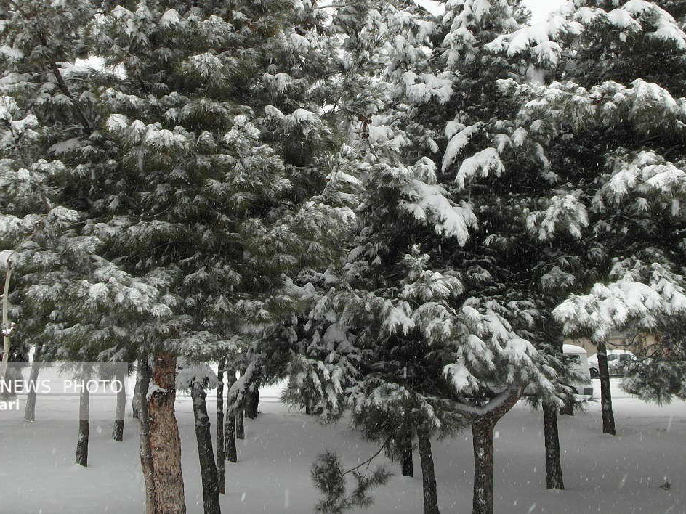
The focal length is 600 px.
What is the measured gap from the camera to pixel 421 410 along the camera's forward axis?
30.6 feet

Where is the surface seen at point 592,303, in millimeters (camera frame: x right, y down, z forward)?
(3150, 584, 7666)

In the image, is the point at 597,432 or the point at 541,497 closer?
the point at 541,497

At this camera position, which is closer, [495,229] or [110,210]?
[110,210]

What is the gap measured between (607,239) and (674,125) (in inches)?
78.0

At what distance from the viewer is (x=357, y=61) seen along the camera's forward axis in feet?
29.7

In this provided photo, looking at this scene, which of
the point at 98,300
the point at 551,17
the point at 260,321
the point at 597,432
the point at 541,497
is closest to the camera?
the point at 98,300

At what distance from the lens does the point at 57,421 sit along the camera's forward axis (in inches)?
984

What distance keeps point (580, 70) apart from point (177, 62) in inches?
276

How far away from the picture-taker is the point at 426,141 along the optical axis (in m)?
10.7

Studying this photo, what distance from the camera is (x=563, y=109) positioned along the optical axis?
841cm

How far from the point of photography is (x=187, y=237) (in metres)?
7.73

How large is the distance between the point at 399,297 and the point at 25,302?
201 inches

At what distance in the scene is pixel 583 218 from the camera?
8.57 meters

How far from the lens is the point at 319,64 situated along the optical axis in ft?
30.3

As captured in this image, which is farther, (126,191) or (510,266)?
(510,266)

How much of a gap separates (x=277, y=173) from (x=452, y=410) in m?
4.95

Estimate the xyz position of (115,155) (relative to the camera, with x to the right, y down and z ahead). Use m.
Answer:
(-3.27, -1.45, 8.52)

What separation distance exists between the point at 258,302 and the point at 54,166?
9.36 feet

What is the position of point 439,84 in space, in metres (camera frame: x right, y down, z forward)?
(1.66, -2.98, 10.42)

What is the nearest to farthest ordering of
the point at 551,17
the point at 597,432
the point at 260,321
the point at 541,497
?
the point at 260,321 < the point at 551,17 < the point at 541,497 < the point at 597,432

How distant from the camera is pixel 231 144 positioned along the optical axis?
708 centimetres

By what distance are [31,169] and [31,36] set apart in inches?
85.9
